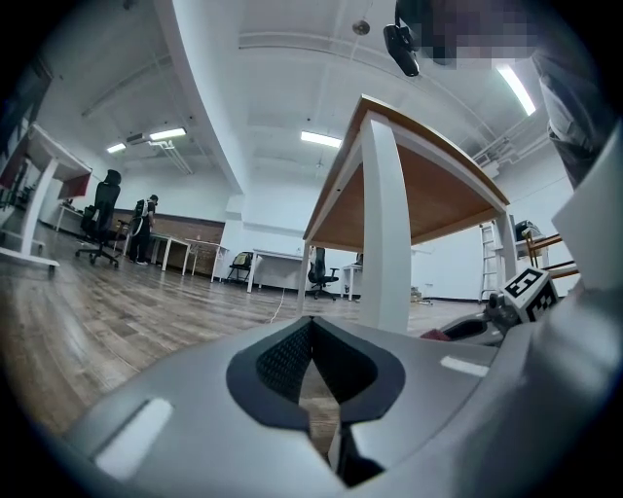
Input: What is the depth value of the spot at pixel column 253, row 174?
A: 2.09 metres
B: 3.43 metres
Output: B
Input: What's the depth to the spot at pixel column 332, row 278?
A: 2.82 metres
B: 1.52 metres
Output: A
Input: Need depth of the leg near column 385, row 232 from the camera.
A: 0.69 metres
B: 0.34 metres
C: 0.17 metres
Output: C
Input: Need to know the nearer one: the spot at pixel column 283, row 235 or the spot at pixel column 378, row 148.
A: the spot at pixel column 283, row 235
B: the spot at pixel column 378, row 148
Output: B
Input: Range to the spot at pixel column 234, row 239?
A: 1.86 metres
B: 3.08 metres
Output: B
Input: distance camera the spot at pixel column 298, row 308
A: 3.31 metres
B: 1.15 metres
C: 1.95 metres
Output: B
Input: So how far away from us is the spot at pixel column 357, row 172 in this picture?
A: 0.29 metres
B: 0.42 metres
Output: B
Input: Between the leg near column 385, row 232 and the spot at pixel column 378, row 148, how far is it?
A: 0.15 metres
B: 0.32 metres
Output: A
